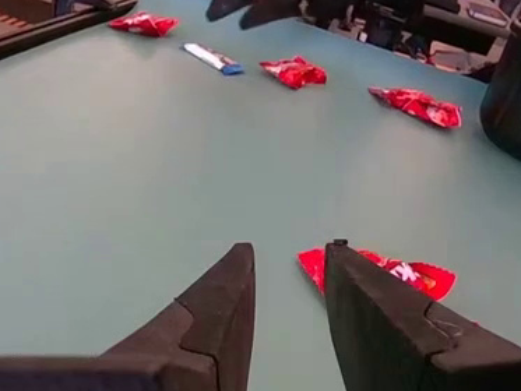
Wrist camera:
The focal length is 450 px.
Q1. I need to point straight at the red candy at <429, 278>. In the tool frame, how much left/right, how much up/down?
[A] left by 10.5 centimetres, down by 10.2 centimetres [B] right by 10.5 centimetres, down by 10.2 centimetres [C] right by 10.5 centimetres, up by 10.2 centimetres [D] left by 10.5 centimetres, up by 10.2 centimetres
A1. B

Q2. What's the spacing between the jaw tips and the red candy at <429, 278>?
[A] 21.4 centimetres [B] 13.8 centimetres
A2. A

